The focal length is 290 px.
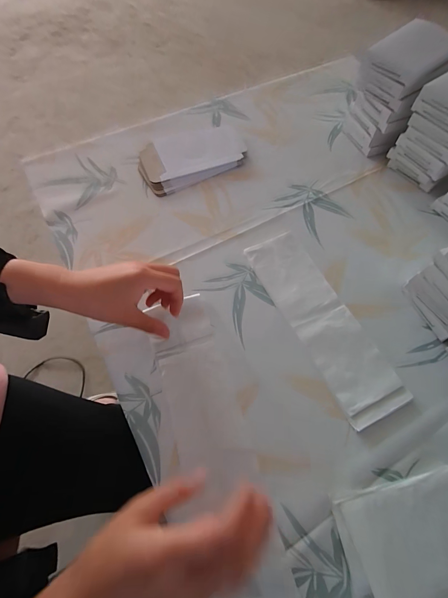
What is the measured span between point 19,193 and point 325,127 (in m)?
1.243

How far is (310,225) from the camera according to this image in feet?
1.525

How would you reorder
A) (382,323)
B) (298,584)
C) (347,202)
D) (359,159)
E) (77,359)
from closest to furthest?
(298,584), (382,323), (347,202), (359,159), (77,359)

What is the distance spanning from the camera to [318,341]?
0.366m

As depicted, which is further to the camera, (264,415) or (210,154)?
(210,154)

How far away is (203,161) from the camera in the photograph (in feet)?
1.707

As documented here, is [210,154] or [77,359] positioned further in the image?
[77,359]

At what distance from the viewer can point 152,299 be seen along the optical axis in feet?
1.217

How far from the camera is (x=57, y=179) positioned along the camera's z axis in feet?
1.663

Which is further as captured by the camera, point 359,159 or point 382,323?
point 359,159

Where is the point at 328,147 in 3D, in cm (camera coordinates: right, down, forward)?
(19.9, -28.9, 55.7)

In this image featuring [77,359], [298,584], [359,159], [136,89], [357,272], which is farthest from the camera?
[136,89]

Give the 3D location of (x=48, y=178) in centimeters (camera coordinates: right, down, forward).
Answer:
(-30.8, -21.0, 51.1)

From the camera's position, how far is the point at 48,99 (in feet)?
4.995

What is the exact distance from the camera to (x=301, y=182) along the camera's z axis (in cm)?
51.1

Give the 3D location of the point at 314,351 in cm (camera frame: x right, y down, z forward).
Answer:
(11.2, 6.5, 36.1)

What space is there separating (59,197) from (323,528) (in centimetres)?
57.4

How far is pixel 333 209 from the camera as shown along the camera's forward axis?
485 mm

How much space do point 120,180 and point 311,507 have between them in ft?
1.748

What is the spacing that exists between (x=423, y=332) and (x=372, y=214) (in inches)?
8.24

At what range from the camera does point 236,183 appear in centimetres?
50.9

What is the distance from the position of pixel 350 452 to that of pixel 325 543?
86mm

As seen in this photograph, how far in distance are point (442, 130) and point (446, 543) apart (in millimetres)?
495
